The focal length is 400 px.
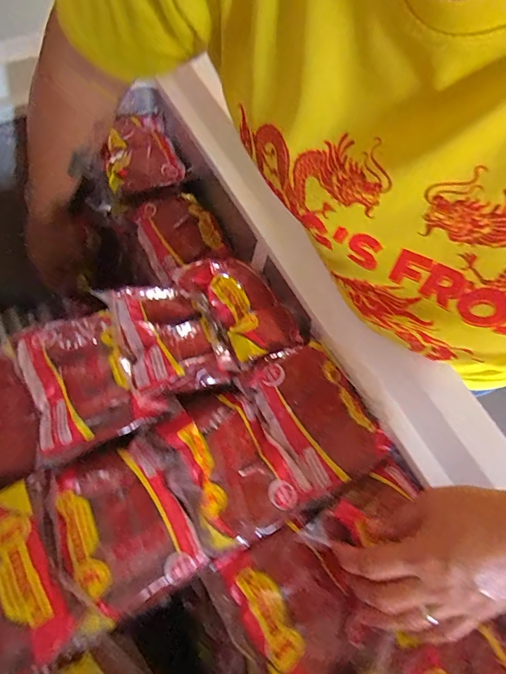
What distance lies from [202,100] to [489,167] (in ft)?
1.292

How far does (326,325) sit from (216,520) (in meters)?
0.212

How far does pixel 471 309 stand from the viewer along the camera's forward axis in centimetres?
22.5

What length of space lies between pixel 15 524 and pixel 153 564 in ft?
0.356

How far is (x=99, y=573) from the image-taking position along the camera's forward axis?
0.296 meters

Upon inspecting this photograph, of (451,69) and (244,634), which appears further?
(244,634)

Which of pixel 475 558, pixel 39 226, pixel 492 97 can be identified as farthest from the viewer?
pixel 39 226

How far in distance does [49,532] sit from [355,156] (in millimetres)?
328

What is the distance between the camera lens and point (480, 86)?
15.5 cm

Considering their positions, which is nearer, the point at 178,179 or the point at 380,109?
the point at 380,109

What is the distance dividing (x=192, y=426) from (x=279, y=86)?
0.839 feet

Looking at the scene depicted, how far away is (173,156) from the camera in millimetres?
532

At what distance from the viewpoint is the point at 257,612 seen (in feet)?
1.035

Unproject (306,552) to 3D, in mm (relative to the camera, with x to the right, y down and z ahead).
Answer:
(45, 181, 340)

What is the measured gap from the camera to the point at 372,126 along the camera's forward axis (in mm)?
197

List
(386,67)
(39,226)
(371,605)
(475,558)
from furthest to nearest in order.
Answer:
(39,226) > (371,605) > (475,558) > (386,67)

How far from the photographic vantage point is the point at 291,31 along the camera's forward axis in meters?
0.194

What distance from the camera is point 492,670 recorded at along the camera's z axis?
33.9cm

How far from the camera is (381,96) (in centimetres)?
18.6

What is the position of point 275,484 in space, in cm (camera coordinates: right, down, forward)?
(1.9, 12.3, 33.9)

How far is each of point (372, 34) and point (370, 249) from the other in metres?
0.105

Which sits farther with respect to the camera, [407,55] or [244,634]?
[244,634]

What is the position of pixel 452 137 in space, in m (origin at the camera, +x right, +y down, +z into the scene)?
(0.084, -0.083, 0.170)
